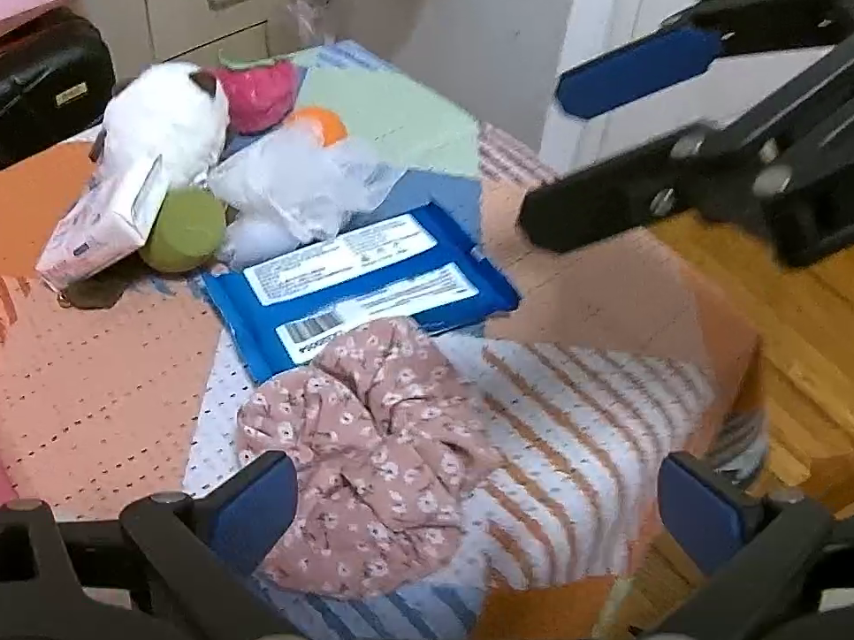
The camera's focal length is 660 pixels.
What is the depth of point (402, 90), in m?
0.457
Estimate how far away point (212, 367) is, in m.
0.283
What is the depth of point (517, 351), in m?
0.310
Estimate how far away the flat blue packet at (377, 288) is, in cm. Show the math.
True size ≈ 12.6 cm
Edges: (233, 338), (479, 253)
Size in pixels = √((479 - 233)² + (338 - 253)²) = 260 px
Distance from the camera = focal length × true size / size in pixels = 660 × 12.6 / 260 = 32.0 cm
